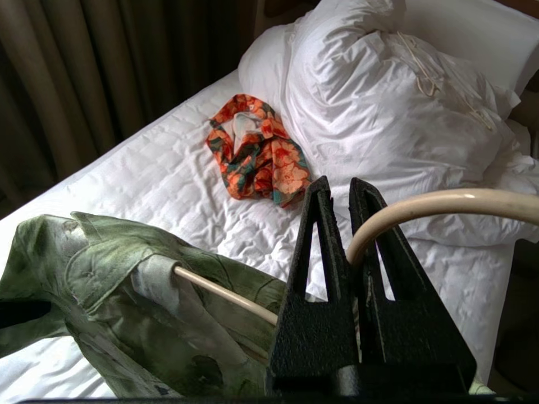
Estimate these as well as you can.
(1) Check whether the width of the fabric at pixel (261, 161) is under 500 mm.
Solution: Yes.
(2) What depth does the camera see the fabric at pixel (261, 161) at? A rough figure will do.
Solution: 1001 mm.
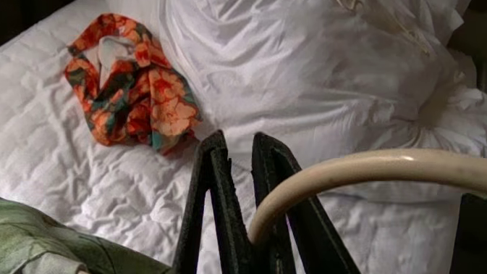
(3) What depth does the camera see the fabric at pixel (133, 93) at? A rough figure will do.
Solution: 1004 mm.
